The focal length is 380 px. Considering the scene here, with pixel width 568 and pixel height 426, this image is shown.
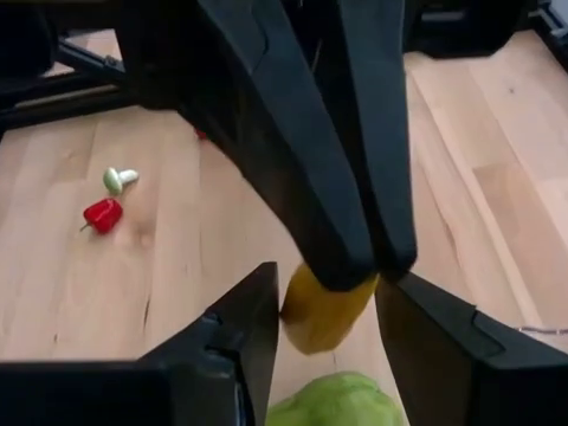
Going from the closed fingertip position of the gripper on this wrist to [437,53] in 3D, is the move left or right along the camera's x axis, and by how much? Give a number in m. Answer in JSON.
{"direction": "right", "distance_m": 0.044}

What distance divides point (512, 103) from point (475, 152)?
9.0 centimetres

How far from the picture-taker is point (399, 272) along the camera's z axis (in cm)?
7.1

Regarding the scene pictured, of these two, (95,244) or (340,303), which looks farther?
(95,244)

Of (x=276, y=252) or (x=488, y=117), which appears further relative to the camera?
(x=488, y=117)

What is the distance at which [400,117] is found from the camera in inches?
2.92

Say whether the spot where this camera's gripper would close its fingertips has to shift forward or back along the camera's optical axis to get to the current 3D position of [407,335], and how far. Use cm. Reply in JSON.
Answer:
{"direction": "back", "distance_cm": 2.4}

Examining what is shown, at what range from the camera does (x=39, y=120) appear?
0.530m

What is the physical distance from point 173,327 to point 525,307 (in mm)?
304

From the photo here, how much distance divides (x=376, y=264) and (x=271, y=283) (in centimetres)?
2.7

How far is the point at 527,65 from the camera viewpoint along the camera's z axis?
1.520 ft

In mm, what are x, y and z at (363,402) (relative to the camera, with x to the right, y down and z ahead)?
(52, 123, 247)

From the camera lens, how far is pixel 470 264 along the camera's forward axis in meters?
0.340

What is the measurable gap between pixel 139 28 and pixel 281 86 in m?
0.048

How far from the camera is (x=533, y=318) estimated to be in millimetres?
307

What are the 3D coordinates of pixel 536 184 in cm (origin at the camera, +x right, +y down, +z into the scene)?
(25.0, -2.9, 37.3)

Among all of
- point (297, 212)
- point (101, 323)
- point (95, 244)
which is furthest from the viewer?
point (95, 244)

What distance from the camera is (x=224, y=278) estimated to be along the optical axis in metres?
0.371

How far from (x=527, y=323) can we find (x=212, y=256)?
28.4 cm

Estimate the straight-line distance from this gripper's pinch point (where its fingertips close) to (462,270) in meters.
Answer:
0.273

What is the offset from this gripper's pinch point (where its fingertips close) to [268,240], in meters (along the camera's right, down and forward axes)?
(-0.028, 0.009, 0.276)

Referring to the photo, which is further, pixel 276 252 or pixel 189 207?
pixel 189 207

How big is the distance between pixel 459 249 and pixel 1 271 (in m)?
0.468

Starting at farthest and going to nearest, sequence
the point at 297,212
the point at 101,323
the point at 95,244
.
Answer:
the point at 95,244 > the point at 101,323 > the point at 297,212

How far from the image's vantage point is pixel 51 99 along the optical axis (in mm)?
529

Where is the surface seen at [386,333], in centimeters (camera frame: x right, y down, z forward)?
(2.7, 3.1, 10.0)

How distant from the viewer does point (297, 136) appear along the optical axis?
0.072 meters
